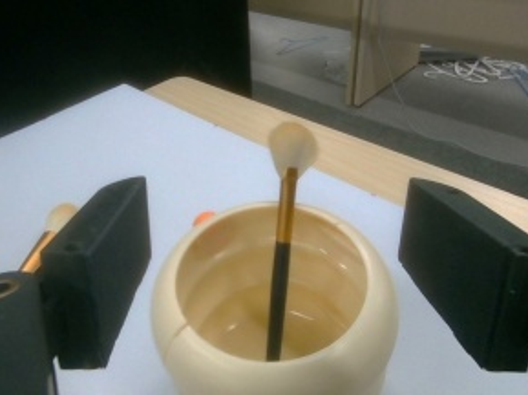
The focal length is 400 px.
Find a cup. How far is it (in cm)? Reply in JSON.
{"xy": [211, 291], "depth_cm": 20.8}
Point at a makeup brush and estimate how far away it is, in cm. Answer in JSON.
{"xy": [291, 139], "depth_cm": 18.4}
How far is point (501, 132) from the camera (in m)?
1.539
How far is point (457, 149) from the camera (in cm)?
148.0
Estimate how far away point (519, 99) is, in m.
1.711
